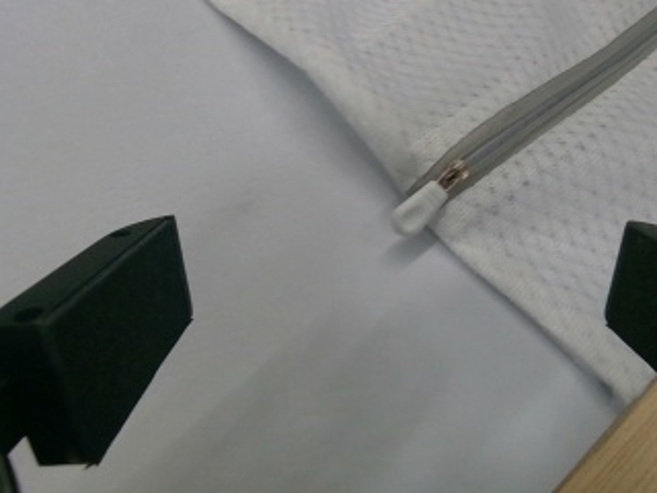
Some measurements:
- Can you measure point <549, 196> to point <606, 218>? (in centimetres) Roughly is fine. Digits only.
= 2
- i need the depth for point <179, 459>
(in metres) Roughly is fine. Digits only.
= 0.13
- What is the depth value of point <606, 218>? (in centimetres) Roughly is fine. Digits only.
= 15
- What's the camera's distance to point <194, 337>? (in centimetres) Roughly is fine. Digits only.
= 14
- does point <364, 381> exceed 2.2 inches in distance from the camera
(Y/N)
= Y
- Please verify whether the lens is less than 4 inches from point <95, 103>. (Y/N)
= N
